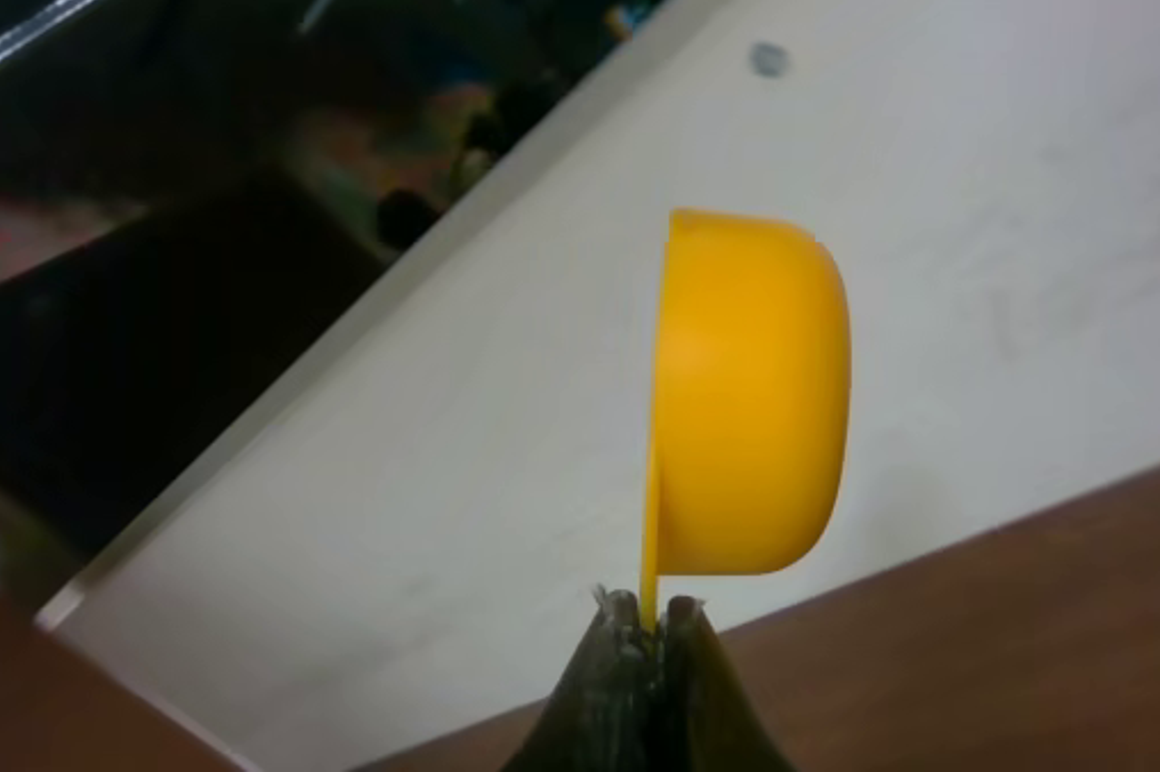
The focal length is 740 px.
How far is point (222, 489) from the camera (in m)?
0.681
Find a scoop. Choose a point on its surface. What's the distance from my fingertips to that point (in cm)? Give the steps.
Where the fingertips would meet: pixel (661, 631), depth ≈ 9.5 cm
Scoop: pixel (752, 346), depth ≈ 9.6 cm
Forward = object depth - fingertip depth = 9.6 - 9.5 = 0.1 cm
Right of the fingertips ≈ 1.2 cm
Down from the fingertips ≈ -3.7 cm
Total distance = √(forward² + right² + down²) = √(0.1² + 1.2² + (-3.7)²) = 3.9 cm
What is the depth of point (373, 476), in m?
0.620
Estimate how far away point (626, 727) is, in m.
0.065
